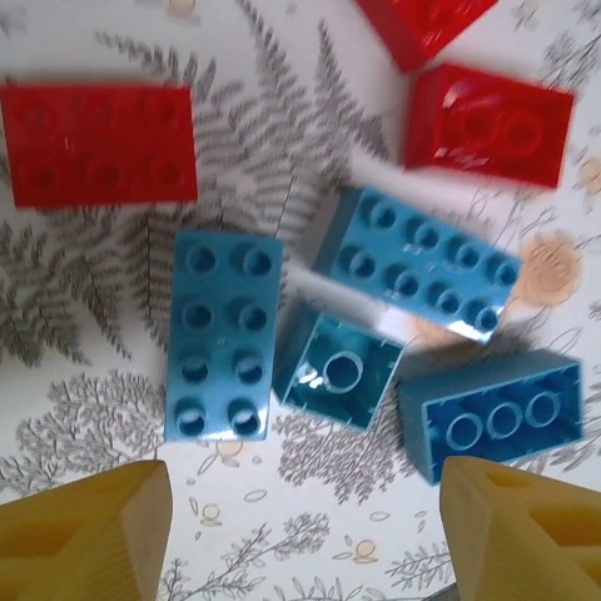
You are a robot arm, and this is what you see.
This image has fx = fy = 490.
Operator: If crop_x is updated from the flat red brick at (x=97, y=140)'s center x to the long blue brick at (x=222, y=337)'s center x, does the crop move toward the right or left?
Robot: Right.
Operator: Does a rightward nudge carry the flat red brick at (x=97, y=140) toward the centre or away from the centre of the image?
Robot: Toward the centre.
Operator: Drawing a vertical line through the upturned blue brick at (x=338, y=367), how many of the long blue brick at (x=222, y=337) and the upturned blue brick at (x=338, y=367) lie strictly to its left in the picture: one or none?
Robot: One.
